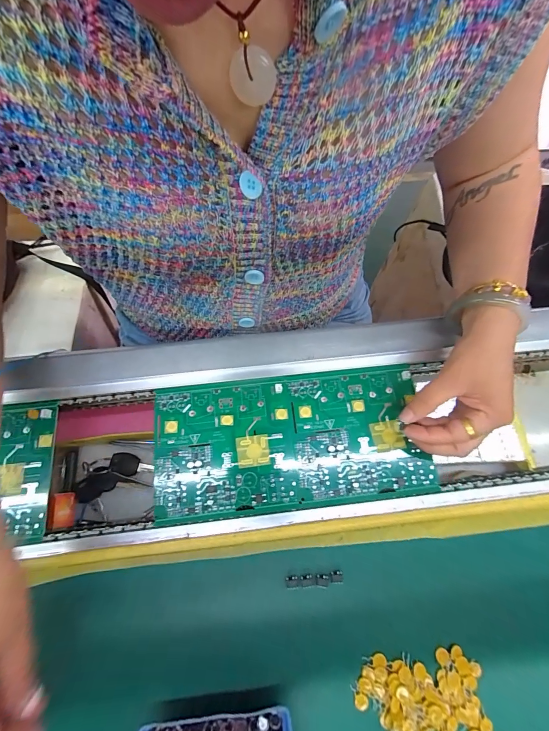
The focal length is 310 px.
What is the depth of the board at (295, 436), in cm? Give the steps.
Endpoints: (154, 491), (431, 457)
Real span ~ 26.9 cm
Span in the image = sqrt((431 - 154)**2 + (491 - 457)**2) = 279 px
Depth = focal length * real span / span in the image = 310 * 26.9 / 279 = 29.9 cm
